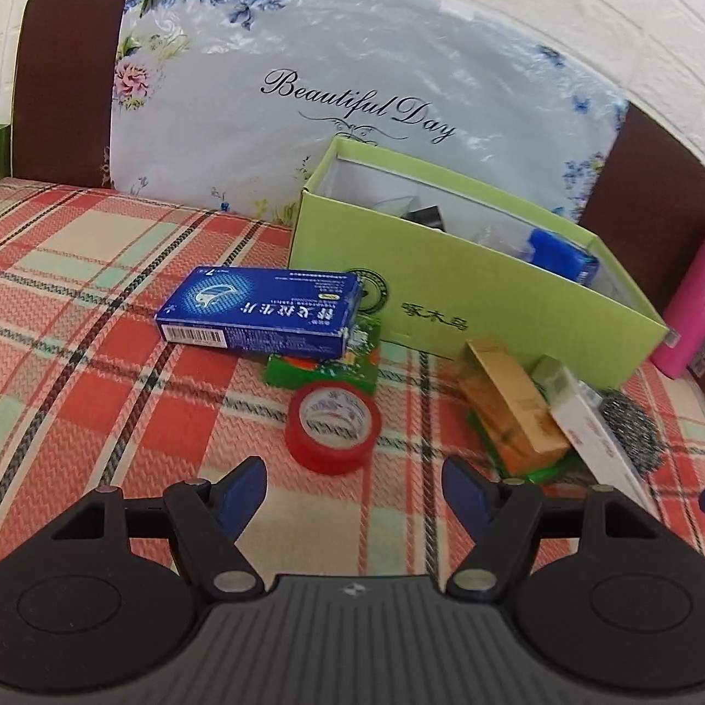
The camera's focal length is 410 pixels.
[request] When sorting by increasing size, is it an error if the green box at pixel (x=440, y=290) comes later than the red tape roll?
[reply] no
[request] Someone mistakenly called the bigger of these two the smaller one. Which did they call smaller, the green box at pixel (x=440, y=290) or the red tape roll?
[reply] the green box
